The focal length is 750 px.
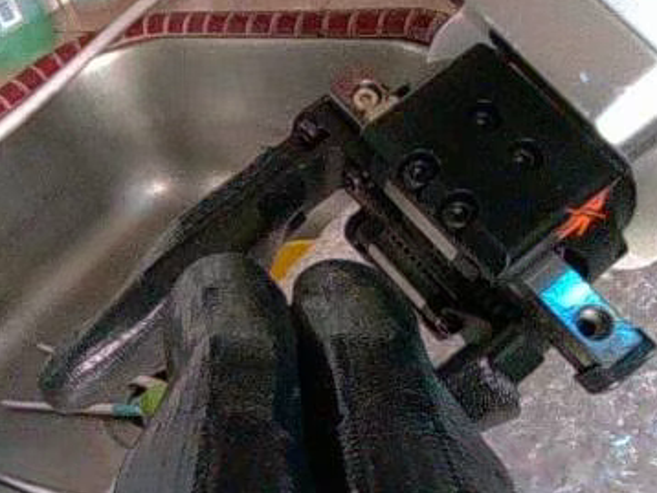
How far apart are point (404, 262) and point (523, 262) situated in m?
0.04

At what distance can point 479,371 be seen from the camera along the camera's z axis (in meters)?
0.14

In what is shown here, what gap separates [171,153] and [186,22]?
0.11m

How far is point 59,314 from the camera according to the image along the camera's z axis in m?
0.54

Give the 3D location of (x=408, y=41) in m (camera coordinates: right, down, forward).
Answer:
(0.047, -0.123, 0.453)

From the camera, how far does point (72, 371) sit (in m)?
0.14

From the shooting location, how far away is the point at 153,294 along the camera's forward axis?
0.465ft

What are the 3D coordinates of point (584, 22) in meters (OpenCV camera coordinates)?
(0.032, -0.028, 0.098)

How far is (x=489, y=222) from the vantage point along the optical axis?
0.407 feet

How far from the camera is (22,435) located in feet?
1.52

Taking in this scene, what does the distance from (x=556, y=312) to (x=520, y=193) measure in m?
0.02

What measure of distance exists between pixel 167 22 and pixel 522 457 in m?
0.45

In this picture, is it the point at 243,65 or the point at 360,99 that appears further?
the point at 243,65

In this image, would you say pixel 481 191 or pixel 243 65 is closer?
pixel 481 191

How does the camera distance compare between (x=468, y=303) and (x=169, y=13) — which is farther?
(x=169, y=13)

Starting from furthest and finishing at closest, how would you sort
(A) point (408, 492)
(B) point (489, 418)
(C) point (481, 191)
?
1. (B) point (489, 418)
2. (C) point (481, 191)
3. (A) point (408, 492)

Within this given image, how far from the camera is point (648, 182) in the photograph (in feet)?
0.44

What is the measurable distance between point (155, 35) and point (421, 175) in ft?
1.51

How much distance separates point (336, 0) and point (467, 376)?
0.40 meters

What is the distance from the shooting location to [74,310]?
21.23 inches

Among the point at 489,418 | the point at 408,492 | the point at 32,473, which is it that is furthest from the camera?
the point at 32,473

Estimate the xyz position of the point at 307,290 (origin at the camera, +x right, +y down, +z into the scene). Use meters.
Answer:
(-0.003, 0.006, 0.093)

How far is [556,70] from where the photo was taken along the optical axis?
101mm
